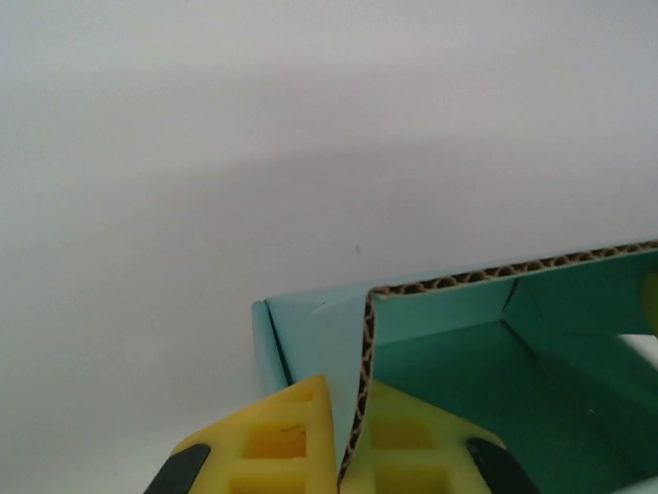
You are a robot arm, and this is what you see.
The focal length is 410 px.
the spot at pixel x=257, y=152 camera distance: 10.2 in
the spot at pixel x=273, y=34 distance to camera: 12.3 in
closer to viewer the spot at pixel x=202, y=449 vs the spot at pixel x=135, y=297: the spot at pixel x=202, y=449
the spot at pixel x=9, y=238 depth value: 7.8 in
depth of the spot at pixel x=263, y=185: 9.8 in
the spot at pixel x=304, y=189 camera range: 10.1 in
